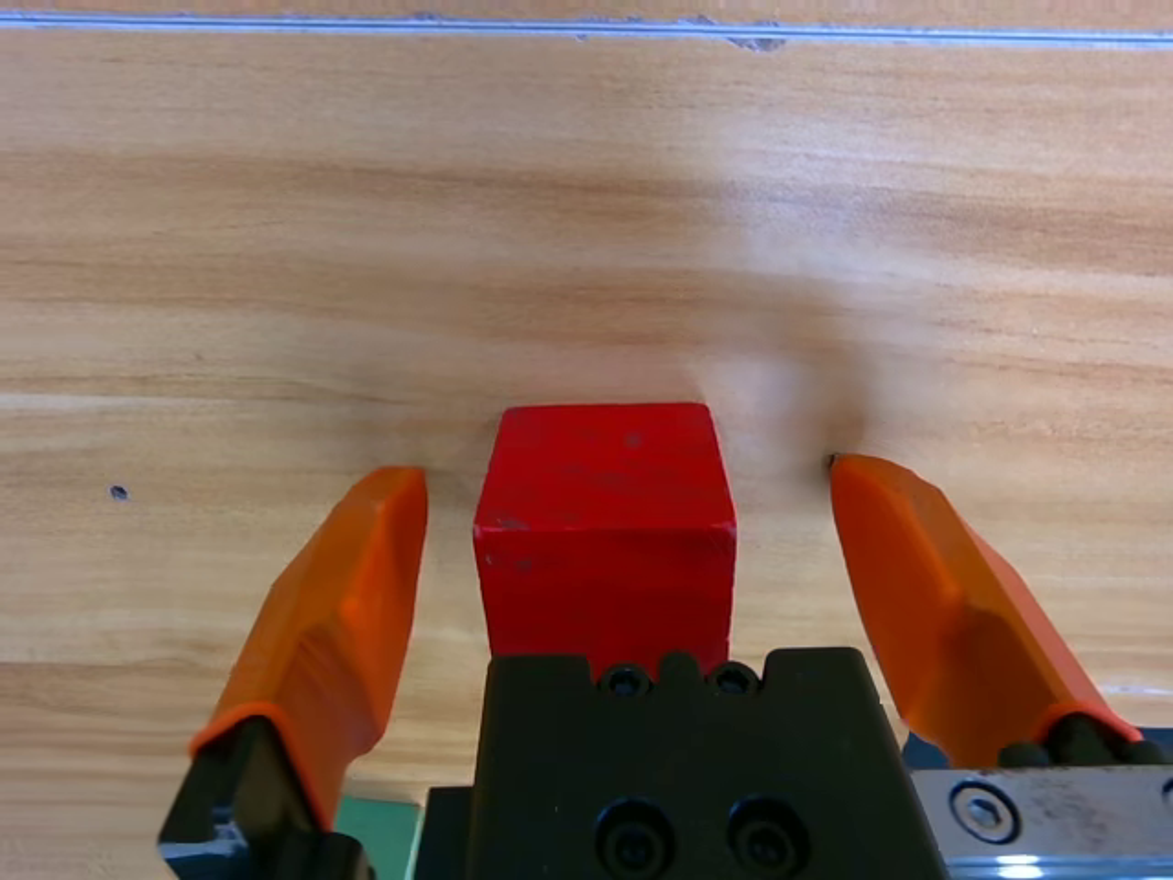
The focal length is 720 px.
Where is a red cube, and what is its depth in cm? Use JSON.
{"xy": [605, 523], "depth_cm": 10.9}
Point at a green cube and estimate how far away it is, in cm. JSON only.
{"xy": [380, 835], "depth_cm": 20.3}
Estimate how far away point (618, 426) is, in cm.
13.4
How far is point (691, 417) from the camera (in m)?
0.136
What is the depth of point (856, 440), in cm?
14.5
